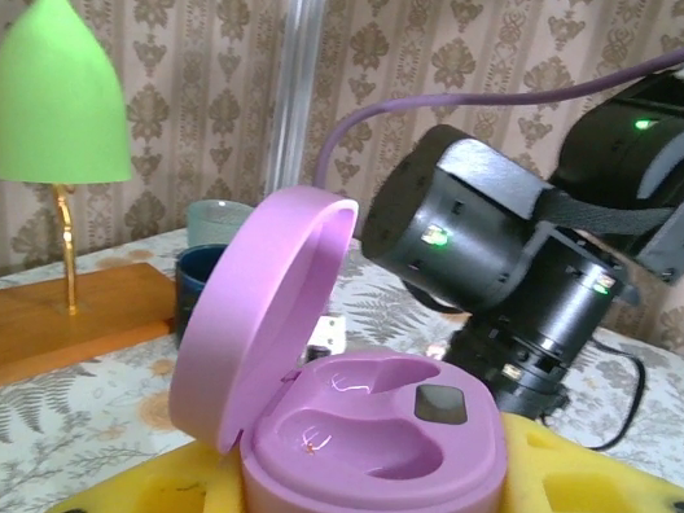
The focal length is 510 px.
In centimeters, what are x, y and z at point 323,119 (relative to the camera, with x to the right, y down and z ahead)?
(-3.1, -23.3, 86.6)

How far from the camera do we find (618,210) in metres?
0.200

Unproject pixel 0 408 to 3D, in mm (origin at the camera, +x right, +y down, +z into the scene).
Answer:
(-241, 108, 364)

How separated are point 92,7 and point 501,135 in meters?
0.537

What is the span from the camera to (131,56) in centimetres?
59.8

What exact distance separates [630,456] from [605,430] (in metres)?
0.033

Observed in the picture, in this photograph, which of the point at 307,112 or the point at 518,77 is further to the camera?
the point at 307,112

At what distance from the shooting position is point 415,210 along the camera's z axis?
0.201m

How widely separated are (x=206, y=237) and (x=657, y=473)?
1.525ft

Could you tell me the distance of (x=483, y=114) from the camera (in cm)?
73.7

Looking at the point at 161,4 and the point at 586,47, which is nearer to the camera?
the point at 161,4

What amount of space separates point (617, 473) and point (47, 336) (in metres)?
0.456

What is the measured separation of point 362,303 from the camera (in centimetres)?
61.5

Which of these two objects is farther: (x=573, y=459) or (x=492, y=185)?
(x=492, y=185)

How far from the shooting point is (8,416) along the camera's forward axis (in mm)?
359

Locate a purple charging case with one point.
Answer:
[371, 464]

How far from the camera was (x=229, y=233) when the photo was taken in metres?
0.513

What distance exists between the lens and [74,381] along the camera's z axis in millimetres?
404
